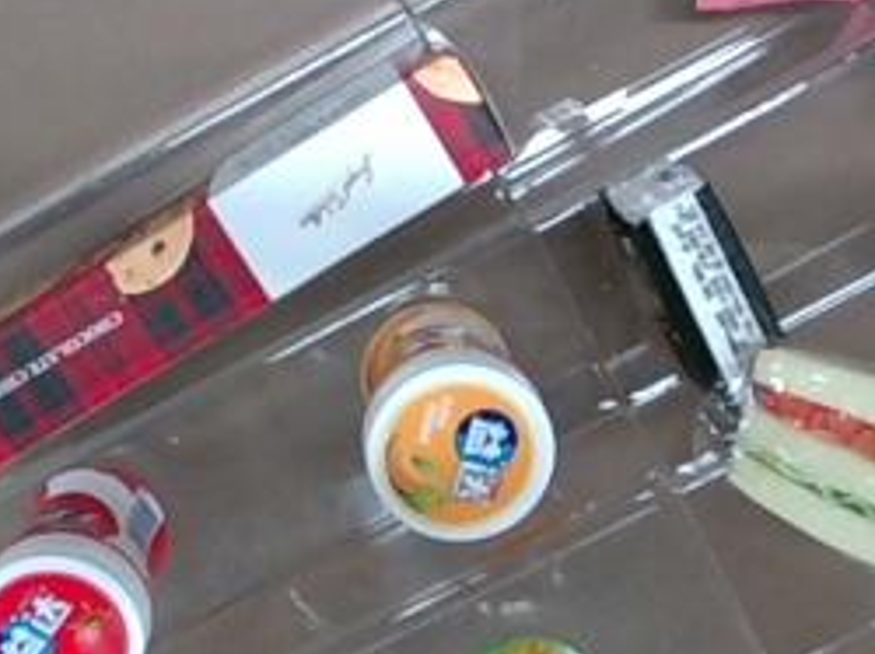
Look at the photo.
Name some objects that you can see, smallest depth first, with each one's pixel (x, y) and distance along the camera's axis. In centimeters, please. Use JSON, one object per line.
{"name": "white plastic bottle", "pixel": [460, 445], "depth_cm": 38.9}
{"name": "small black box", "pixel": [715, 313], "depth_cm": 40.9}

